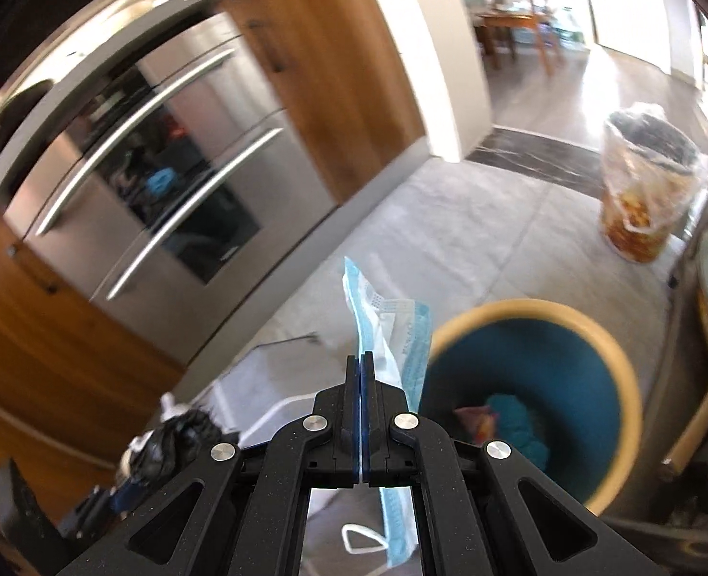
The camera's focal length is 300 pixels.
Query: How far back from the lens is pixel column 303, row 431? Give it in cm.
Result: Its depth is about 7.2 cm.
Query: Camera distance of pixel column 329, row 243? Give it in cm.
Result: Depth: 82.4 cm.
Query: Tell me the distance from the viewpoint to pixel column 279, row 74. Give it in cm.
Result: Maybe 50.6 cm.
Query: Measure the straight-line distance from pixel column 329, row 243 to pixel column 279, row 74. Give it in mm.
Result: About 474 mm.
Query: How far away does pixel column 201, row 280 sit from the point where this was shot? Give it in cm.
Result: 60.7 cm or so.
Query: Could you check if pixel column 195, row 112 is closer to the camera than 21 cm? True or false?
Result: False
